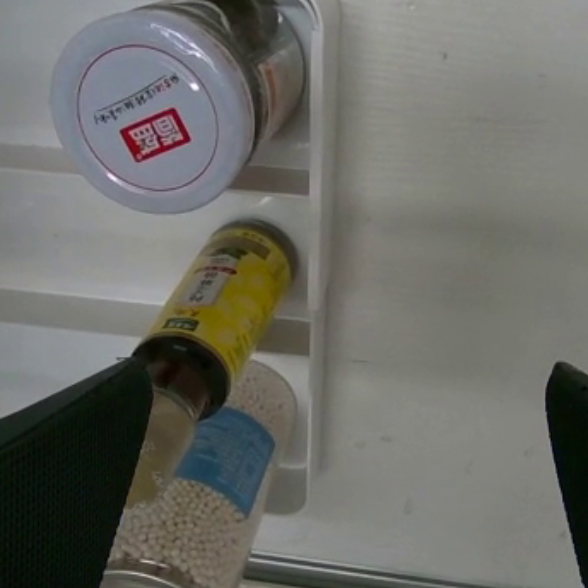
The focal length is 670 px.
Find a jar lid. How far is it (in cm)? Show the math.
Location: (152, 96)
Endpoints: (79, 34), (229, 183)
Size in the image = √((229 - 79)² + (183 - 34)²) = 211 px
Real size ≈ 6.0 cm
Depth = focal length × real size / size in the image = 670 × 6.0 / 211 = 19.1 cm
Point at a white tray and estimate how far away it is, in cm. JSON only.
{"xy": [57, 272], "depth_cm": 34.3}
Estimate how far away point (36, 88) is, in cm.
29.7
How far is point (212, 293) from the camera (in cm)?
25.9
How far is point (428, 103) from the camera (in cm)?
28.8
